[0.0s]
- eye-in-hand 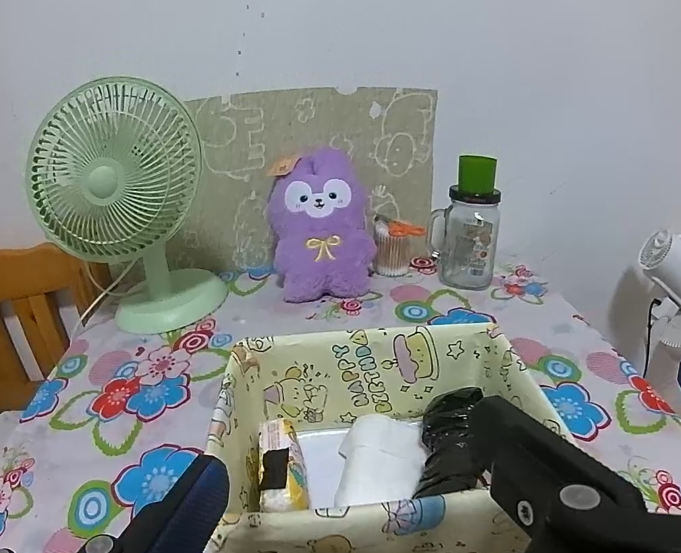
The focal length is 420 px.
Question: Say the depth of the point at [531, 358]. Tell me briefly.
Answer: Estimated at 41.9cm.

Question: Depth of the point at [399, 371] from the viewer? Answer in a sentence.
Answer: The camera is 30.5cm from the point at [399, 371].

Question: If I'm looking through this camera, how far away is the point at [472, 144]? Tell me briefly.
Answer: About 64.3cm from the camera.

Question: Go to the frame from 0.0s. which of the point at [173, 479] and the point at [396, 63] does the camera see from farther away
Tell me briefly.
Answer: Looks like the point at [396, 63].

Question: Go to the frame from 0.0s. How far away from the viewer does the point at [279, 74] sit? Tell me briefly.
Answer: Roughly 58.0cm.

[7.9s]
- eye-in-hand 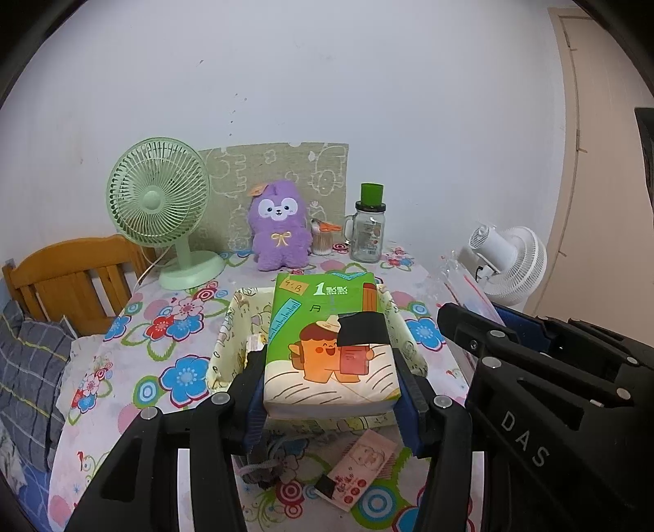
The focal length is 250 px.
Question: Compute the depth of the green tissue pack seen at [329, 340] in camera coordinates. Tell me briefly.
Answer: Estimated at 10.1cm.

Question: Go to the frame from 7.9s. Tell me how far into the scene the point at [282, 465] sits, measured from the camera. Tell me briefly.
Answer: Around 20.6cm.

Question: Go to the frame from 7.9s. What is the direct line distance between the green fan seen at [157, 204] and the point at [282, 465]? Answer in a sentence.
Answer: That's roughly 44.1cm.

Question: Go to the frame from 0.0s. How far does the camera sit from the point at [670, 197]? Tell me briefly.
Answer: Roughly 69.4cm from the viewpoint.

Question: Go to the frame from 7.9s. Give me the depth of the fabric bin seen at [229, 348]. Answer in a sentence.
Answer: The depth is 24.4cm.

